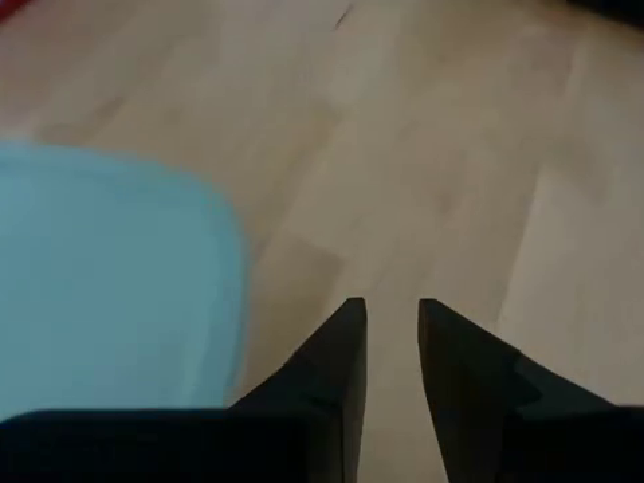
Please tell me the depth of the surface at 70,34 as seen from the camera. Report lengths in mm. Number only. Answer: 318
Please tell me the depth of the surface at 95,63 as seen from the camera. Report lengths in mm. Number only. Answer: 305
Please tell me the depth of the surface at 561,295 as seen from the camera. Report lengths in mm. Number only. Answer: 233
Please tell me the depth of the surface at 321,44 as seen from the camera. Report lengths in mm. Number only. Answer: 321
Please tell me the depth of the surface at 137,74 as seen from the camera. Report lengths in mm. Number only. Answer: 302
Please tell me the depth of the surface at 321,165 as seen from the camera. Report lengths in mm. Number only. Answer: 271
